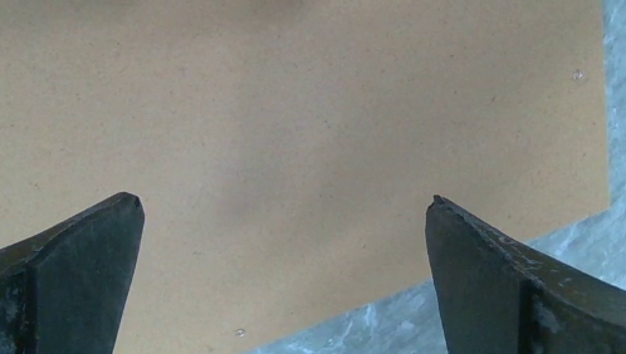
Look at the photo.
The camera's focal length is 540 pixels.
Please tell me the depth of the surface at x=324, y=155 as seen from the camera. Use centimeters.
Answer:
Approximately 24.9 centimeters.
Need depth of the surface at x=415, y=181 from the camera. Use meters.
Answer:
0.267 meters.
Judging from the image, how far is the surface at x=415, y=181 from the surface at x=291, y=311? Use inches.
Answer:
About 3.7 inches.
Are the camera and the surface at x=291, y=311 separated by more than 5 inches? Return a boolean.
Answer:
True
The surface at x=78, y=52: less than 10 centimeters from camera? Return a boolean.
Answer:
False
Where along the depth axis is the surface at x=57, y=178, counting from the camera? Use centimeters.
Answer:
Close to 22.6 centimeters.
